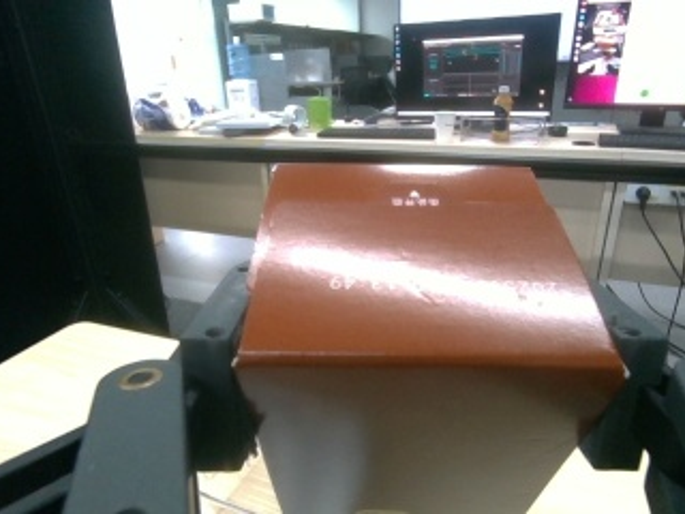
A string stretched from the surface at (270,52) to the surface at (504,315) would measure 16.1 feet.
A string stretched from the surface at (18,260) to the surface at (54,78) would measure 1.7 feet.
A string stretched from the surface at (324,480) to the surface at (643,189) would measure 5.0 feet.
